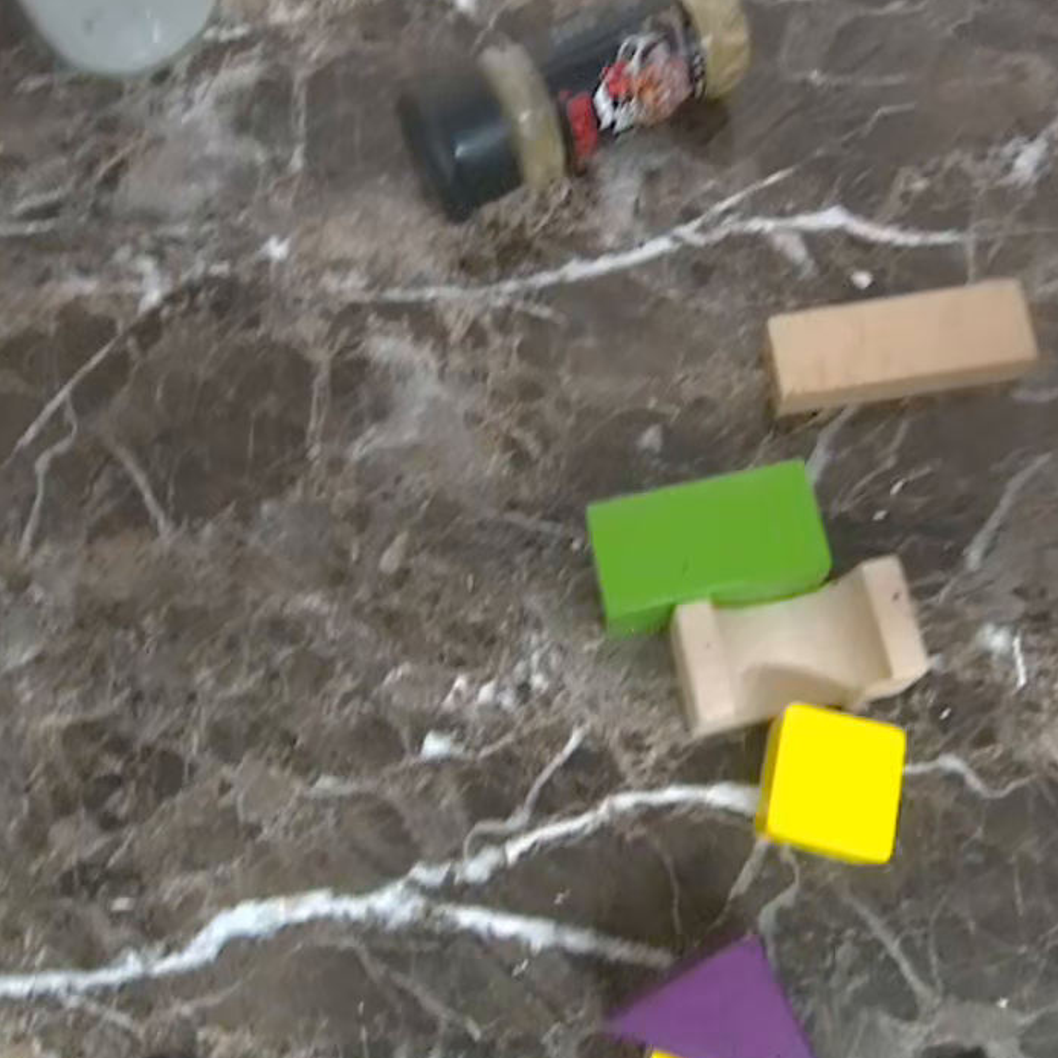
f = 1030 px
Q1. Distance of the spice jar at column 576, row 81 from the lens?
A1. Looks like 12.1 in.

